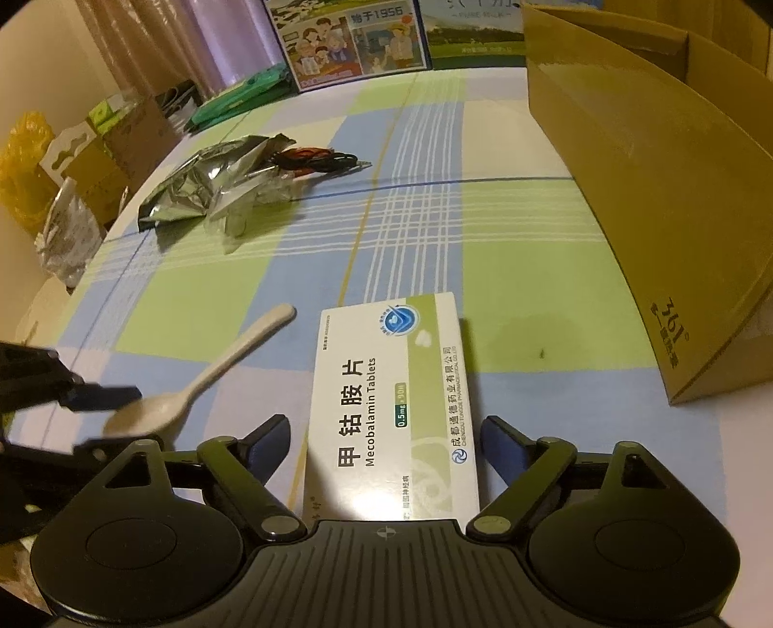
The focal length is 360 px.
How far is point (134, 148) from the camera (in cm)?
87.8
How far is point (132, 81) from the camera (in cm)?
114.1
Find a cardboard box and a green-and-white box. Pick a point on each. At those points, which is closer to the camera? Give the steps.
Cardboard box: at (143, 138), depth ≈ 92.0 cm
Green-and-white box: at (390, 428), depth ≈ 15.4 cm
Depths: 15.4 < 92.0
Closer: green-and-white box
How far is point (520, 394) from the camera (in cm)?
17.0
